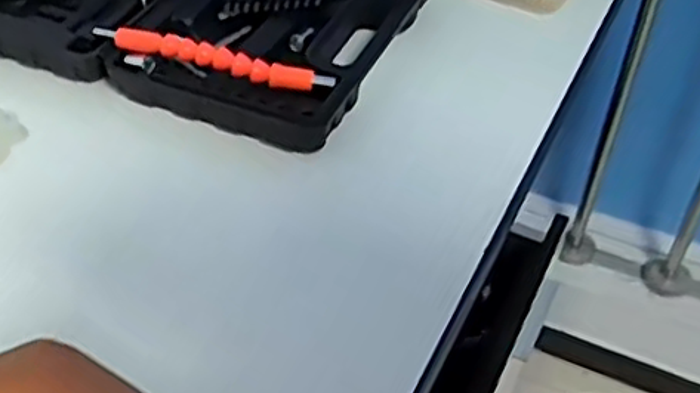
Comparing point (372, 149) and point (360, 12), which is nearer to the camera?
point (360, 12)

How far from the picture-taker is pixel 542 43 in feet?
3.639

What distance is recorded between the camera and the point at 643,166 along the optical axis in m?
1.313

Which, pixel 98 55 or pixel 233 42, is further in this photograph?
pixel 233 42

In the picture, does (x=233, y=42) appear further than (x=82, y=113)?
Yes

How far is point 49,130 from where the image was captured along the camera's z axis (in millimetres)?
549

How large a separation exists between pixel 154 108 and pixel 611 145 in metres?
0.890

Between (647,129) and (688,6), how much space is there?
0.214 metres

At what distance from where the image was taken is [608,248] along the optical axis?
1371 millimetres

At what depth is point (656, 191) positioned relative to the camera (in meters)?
1.337

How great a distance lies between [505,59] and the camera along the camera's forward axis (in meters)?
1.143

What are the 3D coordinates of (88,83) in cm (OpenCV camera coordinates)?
(-18.9, -8.2, 57.8)

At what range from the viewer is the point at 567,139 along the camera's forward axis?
130.7cm

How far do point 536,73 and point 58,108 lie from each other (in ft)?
2.435

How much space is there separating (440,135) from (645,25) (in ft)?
0.929

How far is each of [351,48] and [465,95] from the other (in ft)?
1.808

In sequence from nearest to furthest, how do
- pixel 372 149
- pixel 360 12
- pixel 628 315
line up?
1. pixel 360 12
2. pixel 372 149
3. pixel 628 315

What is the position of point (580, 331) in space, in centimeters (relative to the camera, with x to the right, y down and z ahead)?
(33.0, 19.8, 135.8)

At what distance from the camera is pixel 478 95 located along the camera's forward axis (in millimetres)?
1195

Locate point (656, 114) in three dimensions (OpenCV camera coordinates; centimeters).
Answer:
(40.8, -11.7, 125.8)

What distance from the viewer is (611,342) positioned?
1.350 metres

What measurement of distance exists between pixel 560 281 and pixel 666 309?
14.2cm

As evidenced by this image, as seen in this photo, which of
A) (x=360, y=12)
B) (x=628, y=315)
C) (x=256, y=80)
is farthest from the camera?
(x=628, y=315)
